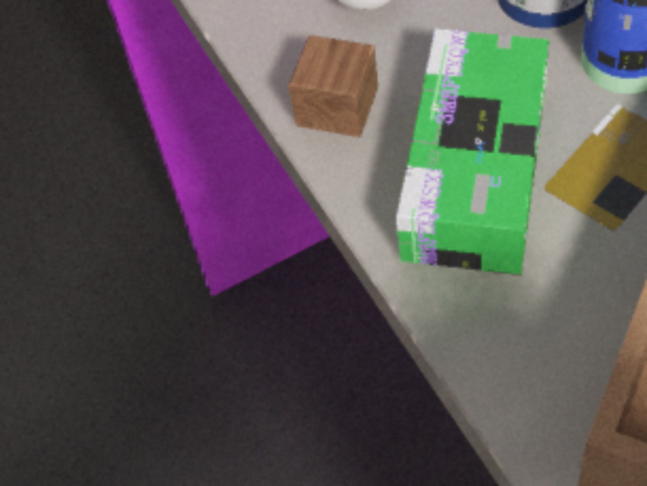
- estimated depth of the surface at <83, 363>: 156.8 centimeters
- Euclidean the box at <474, 153>–the card at <616, 166>: 10.6 centimeters
- which nearer the box at <474, 153> or the surface at <295, 283>: The box at <474, 153>
- straight-line distance the surface at <448, 321> to the surface at <58, 20>: 137.9 centimeters
